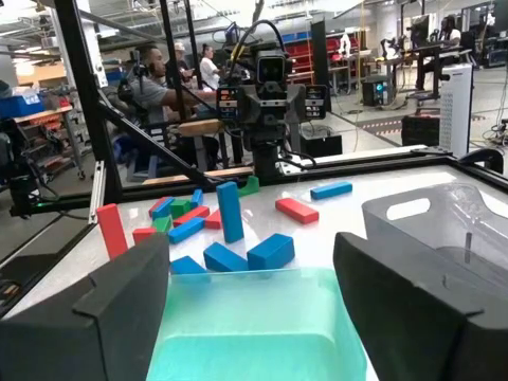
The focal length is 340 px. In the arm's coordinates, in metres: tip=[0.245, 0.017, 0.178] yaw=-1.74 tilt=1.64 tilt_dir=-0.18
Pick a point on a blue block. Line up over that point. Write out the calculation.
Blue block: pixel (271, 254)
Spot straight below the gripper: below the image
Offset right in the image ≈ 0.037 m
Offset up in the image ≈ 0.288 m
Image right, in the arm's axes = (cos(yaw), sin(yaw)) = (cos(-1.74), sin(-1.74)) = (-0.168, -0.986)
Image up, in the arm's axes = (-sin(yaw), cos(yaw)) = (0.986, -0.168)
Move = offset right × image right + offset up × image up = 0.037 × (-0.168, -0.986) + 0.288 × (0.986, -0.168) = (0.278, -0.085) m
Goal = tip + move = (0.245, 0.017) + (0.278, -0.085) = (0.523, -0.068) m
Distance to move = √(0.278² + (-0.085)²) = 0.291 m
Lined up to begin with (within 0.02 m)? 0.291 ≥ 0.02, so no
